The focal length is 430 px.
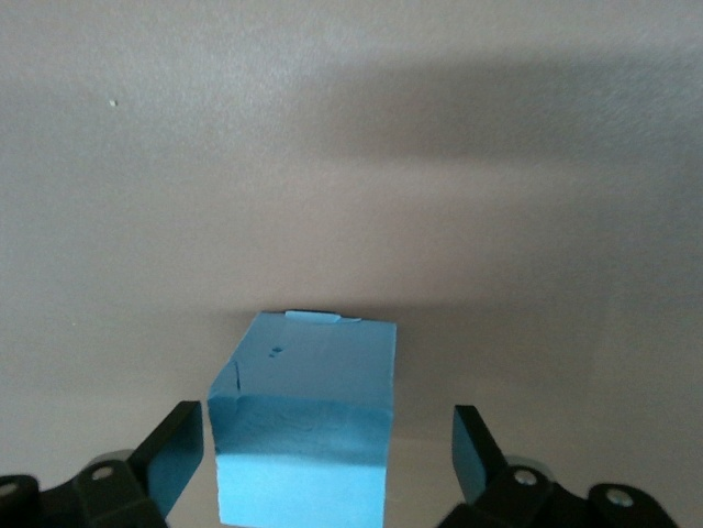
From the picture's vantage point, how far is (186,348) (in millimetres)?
193

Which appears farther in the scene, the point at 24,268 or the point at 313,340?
the point at 24,268

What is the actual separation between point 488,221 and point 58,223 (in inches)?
6.91

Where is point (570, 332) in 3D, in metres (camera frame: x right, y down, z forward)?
(0.088, 0.026, 0.173)

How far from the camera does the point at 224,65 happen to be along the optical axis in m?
0.15

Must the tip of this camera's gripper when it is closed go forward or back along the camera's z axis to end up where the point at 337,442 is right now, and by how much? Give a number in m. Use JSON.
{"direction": "back", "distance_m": 0.035}

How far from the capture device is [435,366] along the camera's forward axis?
7.25 inches

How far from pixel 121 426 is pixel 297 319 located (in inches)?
4.62

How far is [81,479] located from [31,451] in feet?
0.56

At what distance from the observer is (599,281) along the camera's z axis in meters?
0.16

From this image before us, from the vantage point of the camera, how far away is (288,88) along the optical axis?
150mm

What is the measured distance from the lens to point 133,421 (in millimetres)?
212

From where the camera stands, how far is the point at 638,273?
16.2 centimetres

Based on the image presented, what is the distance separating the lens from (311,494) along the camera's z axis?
5.37 inches

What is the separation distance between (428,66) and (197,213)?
0.339ft

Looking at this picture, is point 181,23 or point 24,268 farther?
point 24,268

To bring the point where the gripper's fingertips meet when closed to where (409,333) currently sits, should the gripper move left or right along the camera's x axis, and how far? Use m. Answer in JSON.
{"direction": "right", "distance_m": 0.033}

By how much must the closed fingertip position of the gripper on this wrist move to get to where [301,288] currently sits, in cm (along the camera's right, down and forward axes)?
(-1.2, -5.4, 1.3)

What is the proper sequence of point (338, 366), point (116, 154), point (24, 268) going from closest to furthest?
point (338, 366) < point (116, 154) < point (24, 268)

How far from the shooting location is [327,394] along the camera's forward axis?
129mm

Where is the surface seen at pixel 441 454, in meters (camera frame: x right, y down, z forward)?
(0.041, 0.088, 0.201)

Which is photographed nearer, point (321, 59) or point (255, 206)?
point (321, 59)

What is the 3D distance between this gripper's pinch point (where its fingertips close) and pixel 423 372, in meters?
0.05

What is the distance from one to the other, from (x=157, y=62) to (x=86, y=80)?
0.096ft

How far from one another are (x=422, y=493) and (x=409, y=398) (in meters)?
0.06

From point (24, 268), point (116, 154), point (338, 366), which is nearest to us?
point (338, 366)

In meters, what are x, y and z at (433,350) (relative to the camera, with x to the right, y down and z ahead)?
(0.033, 0.035, 0.182)
